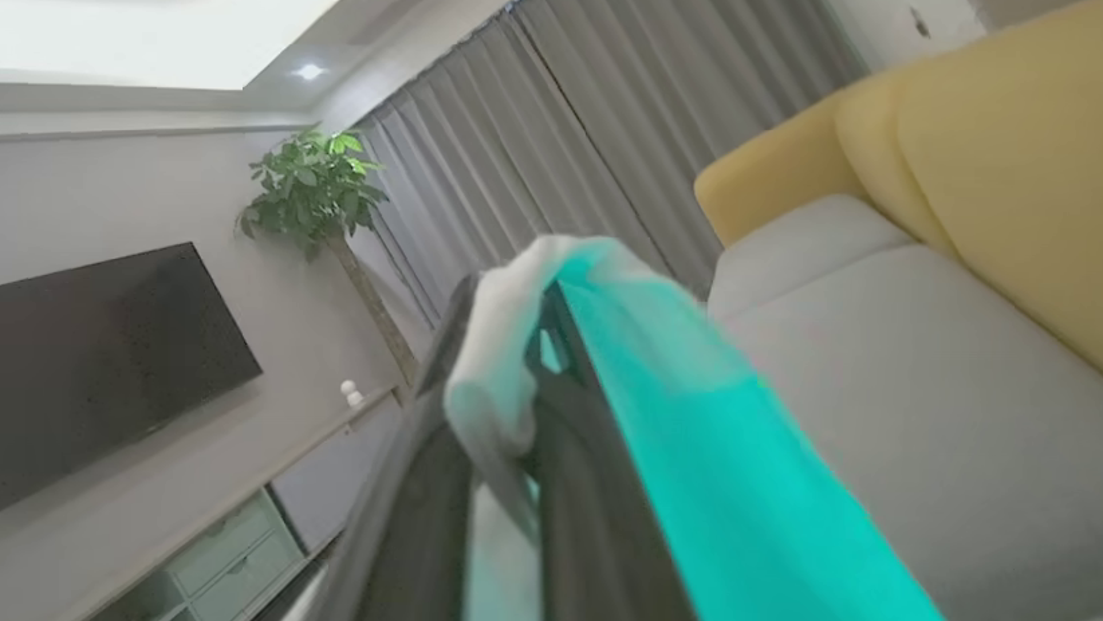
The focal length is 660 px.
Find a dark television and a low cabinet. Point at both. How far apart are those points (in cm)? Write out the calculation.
Dark television: pixel (73, 365), depth: about 239.0 cm
Low cabinet: pixel (220, 558), depth: about 226.2 cm
Offset in the image plane: about 87.5 cm
Depth offset = 239.0 - 226.2 = 12.8 cm
Distance = sqrt(offset in the image plane^2 + depth offset^2) = sqrt(87.5^2 + 12.8^2) = 88.4 cm
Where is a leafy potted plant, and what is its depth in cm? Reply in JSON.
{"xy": [312, 191], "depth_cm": 373.0}
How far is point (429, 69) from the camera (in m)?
4.04
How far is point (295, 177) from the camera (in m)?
3.70
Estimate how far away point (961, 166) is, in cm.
97.6
